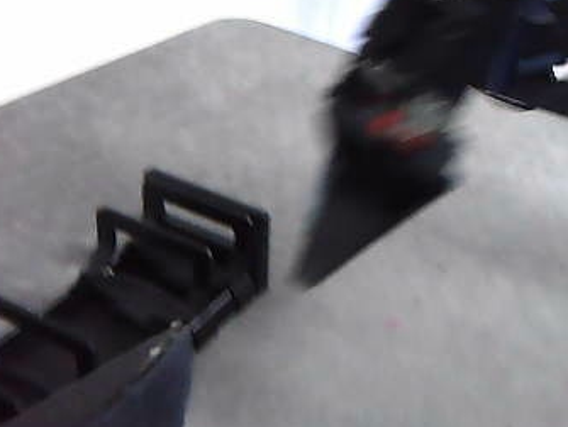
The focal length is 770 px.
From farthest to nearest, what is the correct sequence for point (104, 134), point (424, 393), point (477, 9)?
point (104, 134), point (424, 393), point (477, 9)

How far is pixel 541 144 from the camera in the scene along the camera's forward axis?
0.885 metres

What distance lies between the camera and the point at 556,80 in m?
1.821

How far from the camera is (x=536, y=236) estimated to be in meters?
0.731

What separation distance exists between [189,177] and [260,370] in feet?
0.921

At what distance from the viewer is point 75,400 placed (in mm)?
106

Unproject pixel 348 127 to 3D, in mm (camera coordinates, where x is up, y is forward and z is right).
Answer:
(34, 305, 25)

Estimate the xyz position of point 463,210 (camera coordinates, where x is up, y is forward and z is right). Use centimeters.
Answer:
(0.2, 76.6, 18.2)

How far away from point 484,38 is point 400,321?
372mm

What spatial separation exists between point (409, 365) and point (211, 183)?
307mm

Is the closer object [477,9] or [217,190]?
[477,9]

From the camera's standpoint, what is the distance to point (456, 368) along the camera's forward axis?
1.916 ft

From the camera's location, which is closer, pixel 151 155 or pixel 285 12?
pixel 151 155

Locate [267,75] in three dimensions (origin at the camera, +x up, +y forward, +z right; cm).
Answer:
(18.0, 101.1, -2.2)

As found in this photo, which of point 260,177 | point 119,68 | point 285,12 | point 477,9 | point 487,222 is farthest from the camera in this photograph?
point 285,12

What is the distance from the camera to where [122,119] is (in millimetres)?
902

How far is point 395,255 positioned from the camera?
2.310 feet

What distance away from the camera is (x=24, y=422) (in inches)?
3.98

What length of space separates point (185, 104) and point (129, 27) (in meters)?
0.172

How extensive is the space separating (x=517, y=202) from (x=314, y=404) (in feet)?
1.148

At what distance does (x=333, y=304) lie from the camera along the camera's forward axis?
0.646 metres

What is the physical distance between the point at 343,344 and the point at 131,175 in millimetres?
315

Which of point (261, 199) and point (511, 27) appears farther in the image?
point (261, 199)
